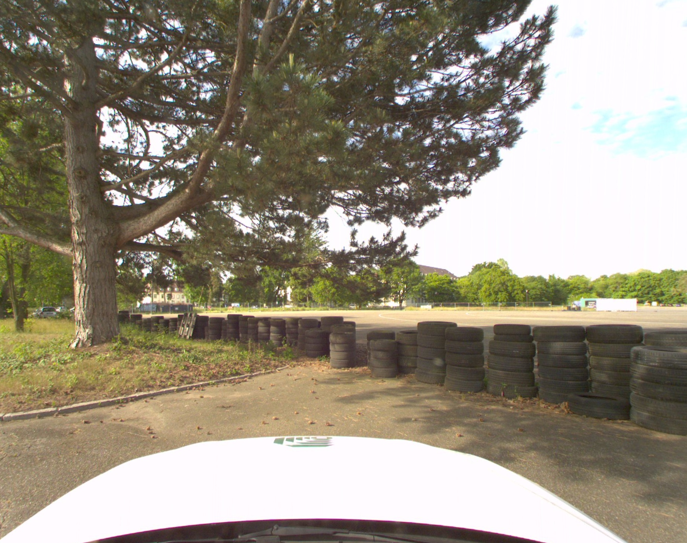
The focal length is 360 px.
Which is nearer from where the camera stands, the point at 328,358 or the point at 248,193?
the point at 248,193

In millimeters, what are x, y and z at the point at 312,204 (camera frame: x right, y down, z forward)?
(-421, -816, 4563)

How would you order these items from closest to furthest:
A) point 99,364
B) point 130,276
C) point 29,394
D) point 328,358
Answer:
1. point 29,394
2. point 99,364
3. point 328,358
4. point 130,276

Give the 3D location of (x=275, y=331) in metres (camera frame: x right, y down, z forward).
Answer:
(-2.40, 2.04, 12.18)

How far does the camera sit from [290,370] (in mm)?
7928

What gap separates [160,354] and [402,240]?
25.9ft

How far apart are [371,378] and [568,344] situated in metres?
3.35

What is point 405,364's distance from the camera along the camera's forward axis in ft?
25.4

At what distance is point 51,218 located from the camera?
39.7 feet

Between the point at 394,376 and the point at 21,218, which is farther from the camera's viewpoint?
the point at 21,218

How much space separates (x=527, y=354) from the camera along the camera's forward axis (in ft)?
20.2

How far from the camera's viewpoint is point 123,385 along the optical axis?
5.58m

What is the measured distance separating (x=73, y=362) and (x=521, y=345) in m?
8.31

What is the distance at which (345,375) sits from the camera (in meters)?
7.47

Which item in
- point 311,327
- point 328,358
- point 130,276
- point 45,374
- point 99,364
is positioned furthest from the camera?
point 130,276

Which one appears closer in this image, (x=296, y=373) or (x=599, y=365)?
(x=599, y=365)

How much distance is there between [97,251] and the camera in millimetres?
8147

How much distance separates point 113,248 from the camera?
8.51 meters

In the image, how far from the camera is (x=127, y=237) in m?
8.58

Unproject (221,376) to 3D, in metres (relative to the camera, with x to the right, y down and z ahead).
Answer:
(-2.46, 2.07, 6.84)

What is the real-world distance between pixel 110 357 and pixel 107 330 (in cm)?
152

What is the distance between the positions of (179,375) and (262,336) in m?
6.24

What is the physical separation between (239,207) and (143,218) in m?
7.78
